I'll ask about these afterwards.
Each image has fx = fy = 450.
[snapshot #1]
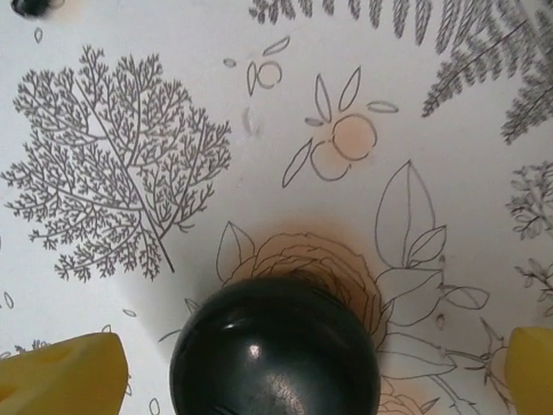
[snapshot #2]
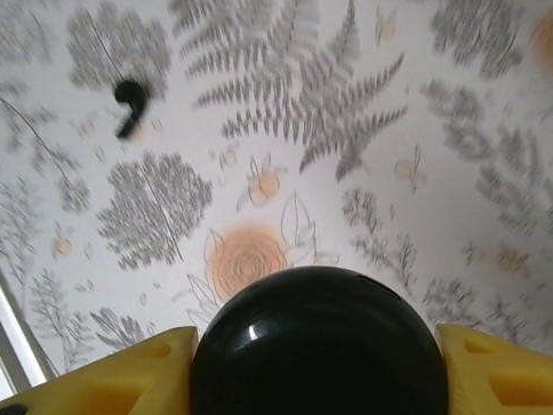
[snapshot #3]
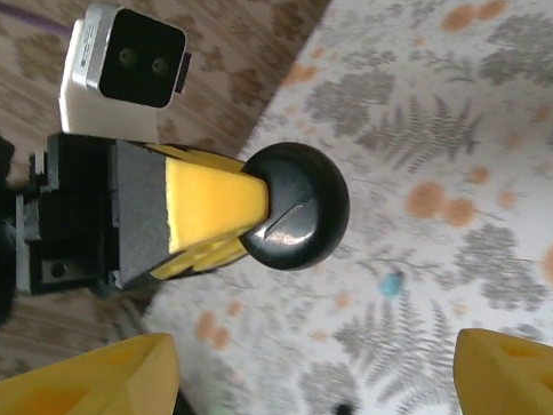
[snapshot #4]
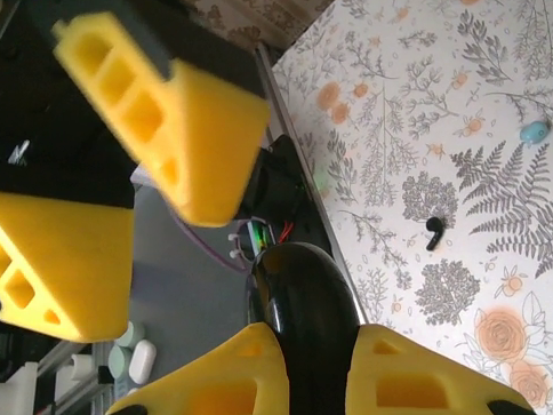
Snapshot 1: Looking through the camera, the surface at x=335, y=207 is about 10.7 cm away.
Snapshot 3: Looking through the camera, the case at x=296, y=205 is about 16.0 cm away.
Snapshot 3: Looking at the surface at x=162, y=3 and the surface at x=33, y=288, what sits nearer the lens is the surface at x=33, y=288.
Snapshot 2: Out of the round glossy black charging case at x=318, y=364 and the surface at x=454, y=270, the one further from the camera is the surface at x=454, y=270.
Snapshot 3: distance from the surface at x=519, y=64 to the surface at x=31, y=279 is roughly 44.7 cm
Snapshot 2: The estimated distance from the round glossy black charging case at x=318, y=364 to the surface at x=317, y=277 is 1.5 cm.
